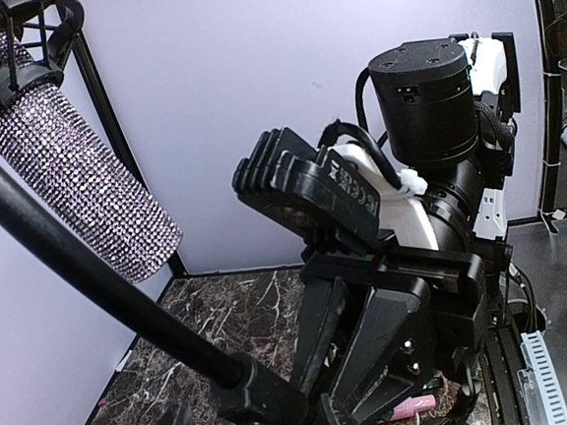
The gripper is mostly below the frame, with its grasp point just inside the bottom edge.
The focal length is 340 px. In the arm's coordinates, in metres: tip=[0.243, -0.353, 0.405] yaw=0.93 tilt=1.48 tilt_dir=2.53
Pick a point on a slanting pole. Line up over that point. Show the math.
Slanting pole: at (69, 260)
Going straight down, the gripper lands at: (256, 418)
Offset right in the picture ≈ -0.025 m
Offset up in the picture ≈ 0.005 m
Picture right, in the arm's axes = (cos(yaw), sin(yaw)) = (cos(0.93), sin(0.93)) = (0.598, 0.802)
Picture up, in the arm's axes = (-sin(yaw), cos(yaw)) = (-0.802, 0.598)
Move = offset right × picture right + offset up × picture up = -0.025 × (0.598, 0.802) + 0.005 × (-0.802, 0.598) = (-0.019, -0.017) m
Goal = tip + move = (0.243, -0.353) + (-0.019, -0.017) = (0.224, -0.370) m
Distance to move = √((-0.019)² + (-0.017)²) = 0.025 m
Already lined up (within 0.02 m)? 0.025 ≥ 0.02, so no
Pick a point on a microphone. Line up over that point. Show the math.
Microphone: at (79, 188)
Going straight down, the gripper lands at: (256, 418)
Offset right in the picture ≈ -0.049 m
Offset up in the picture ≈ 0.061 m
Picture right, in the arm's axes = (cos(yaw), sin(yaw)) = (cos(0.93), sin(0.93)) = (0.598, 0.802)
Picture up, in the arm's axes = (-sin(yaw), cos(yaw)) = (-0.802, 0.598)
Move = offset right × picture right + offset up × picture up = -0.049 × (0.598, 0.802) + 0.061 × (-0.802, 0.598) = (-0.078, -0.003) m
Goal = tip + move = (0.243, -0.353) + (-0.078, -0.003) = (0.165, -0.356) m
Distance to move = √((-0.078)² + (-0.003)²) = 0.078 m
Already lined up (within 0.02 m)? 0.078 ≥ 0.02, so no
